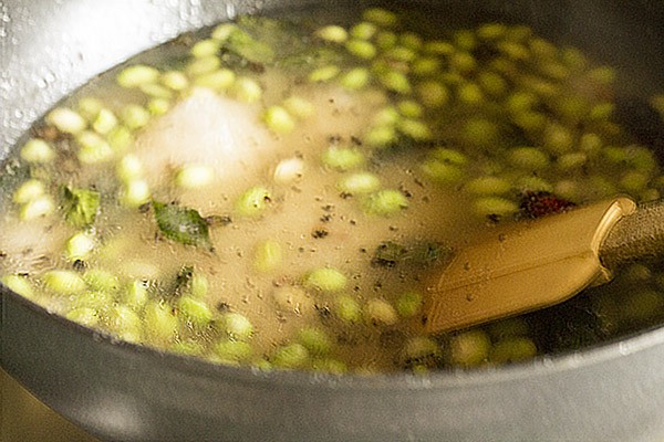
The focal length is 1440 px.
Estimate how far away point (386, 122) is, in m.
0.526
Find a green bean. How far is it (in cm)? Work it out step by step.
Location: (512, 350)
Edges: (489, 355), (535, 346)
Size in the image = √((535 − 489)² + (355 − 346)²) = 47 px
True size ≈ 1.4 cm
Distance from the camera = focal length × true size ÷ size in the image = 1440 × 1.4 ÷ 47 = 42.9 cm
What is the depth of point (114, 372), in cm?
35.5
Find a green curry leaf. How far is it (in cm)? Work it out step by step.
Location: (182, 224)
Edges: (153, 206), (211, 244)
Size in the image = √((211 − 153)² + (244 − 206)²) = 69 px
True size ≈ 2.4 cm
Distance from the camera = focal length × true size ÷ size in the image = 1440 × 2.4 ÷ 69 = 50.1 cm
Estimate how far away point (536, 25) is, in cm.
57.2
